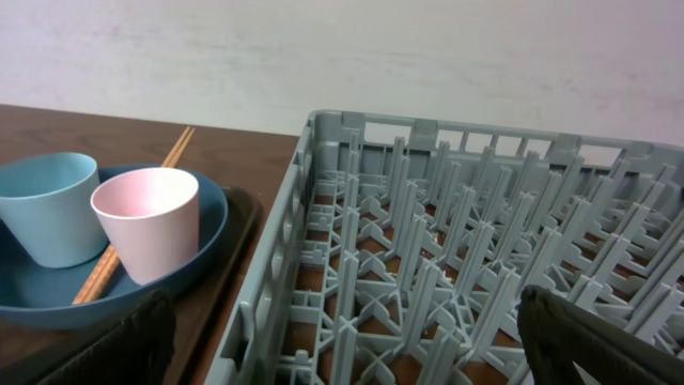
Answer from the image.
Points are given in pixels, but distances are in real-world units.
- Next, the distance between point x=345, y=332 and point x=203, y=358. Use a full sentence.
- A straight line from point x=345, y=332 to point x=203, y=358 would be 13.4 cm long.
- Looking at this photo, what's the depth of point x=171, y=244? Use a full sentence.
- From the lens, point x=171, y=244 is about 26.9 cm away.
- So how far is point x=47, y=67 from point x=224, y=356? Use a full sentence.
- The direct distance between point x=47, y=67 and point x=224, y=356 works out to 67.9 cm.
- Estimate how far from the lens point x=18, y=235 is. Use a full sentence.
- Point x=18, y=235 appears at a camera distance of 27.4 cm.
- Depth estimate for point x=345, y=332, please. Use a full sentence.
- Point x=345, y=332 appears at a camera distance of 18.4 cm.
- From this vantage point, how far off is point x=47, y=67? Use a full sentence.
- The depth at point x=47, y=67 is 58.3 cm.
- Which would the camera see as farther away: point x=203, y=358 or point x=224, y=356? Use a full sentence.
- Of point x=203, y=358 and point x=224, y=356, the one sitting further away is point x=203, y=358.
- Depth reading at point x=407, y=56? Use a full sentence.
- From the viewpoint of this photo, point x=407, y=56 is 52.3 cm away.
